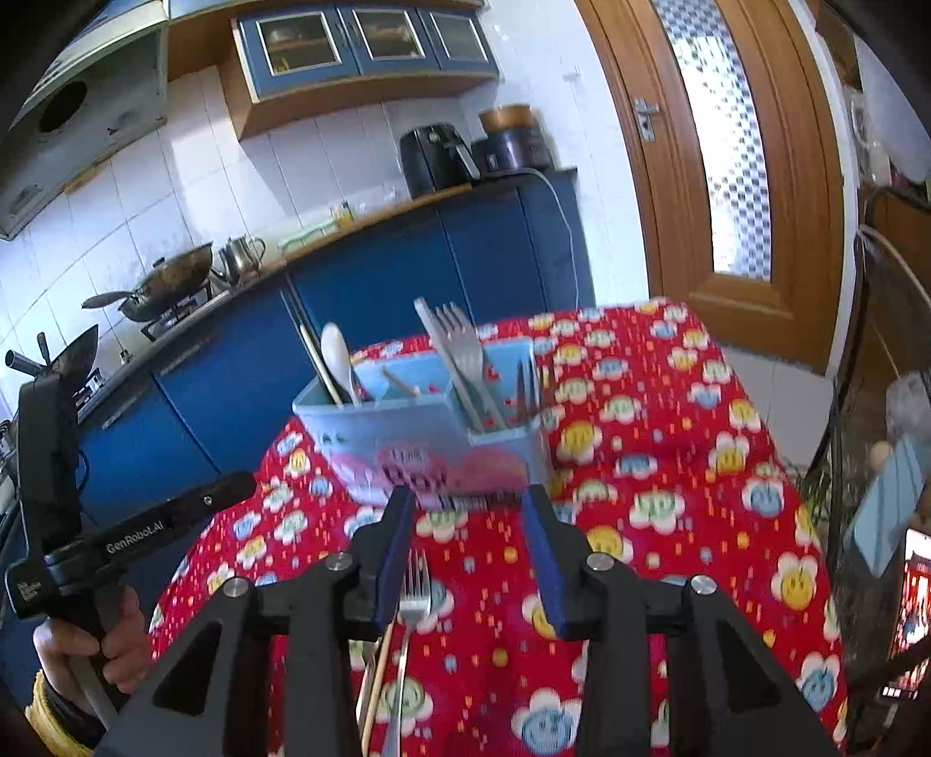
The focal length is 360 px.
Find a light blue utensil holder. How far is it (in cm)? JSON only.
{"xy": [386, 442], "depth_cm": 24.9}
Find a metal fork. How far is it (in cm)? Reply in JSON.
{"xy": [415, 592], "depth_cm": 22.2}
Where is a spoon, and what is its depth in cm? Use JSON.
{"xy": [334, 348], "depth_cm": 29.5}
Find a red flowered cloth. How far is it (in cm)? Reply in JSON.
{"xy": [670, 479], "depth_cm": 24.3}
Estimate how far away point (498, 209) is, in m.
1.059
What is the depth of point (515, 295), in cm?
122.3
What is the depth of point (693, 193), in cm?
96.3
